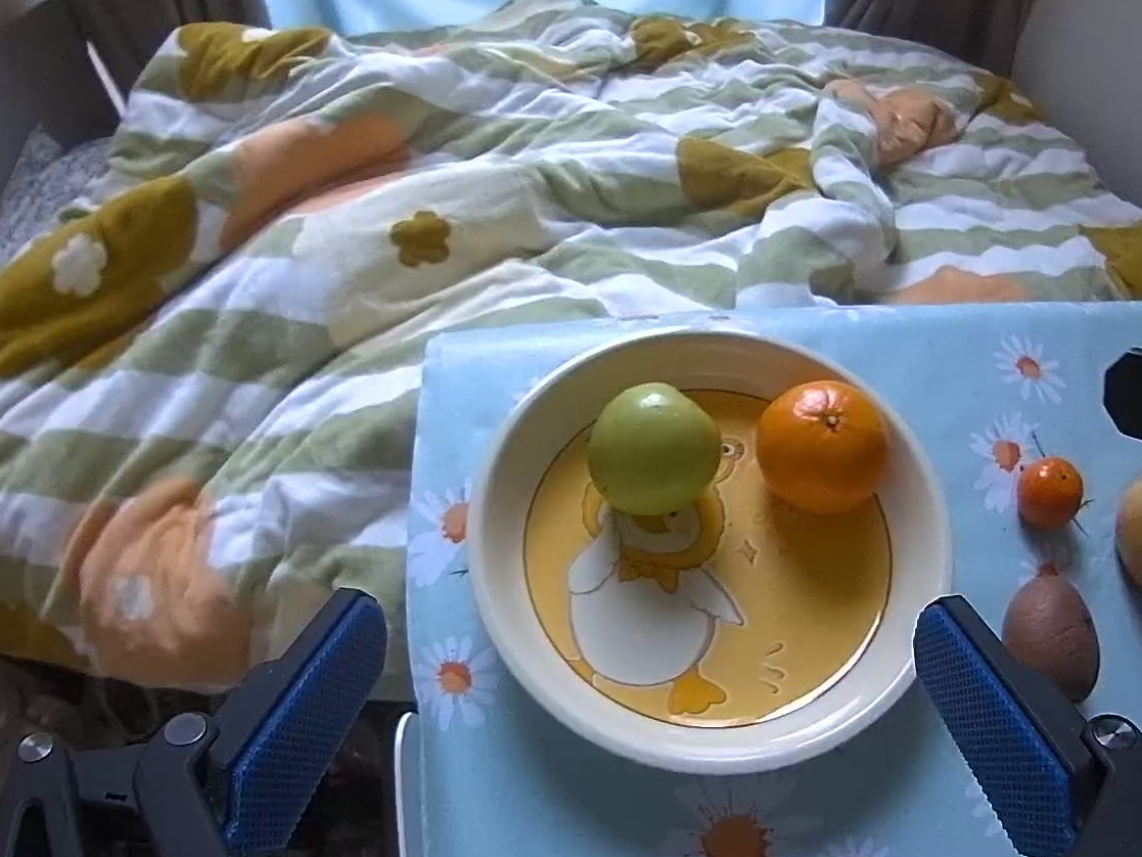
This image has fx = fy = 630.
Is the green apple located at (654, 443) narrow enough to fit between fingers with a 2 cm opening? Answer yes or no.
No.
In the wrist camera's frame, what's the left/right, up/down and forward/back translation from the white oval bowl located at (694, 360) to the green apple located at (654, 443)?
Left 2.0 cm, down 3.8 cm and back 6.3 cm.
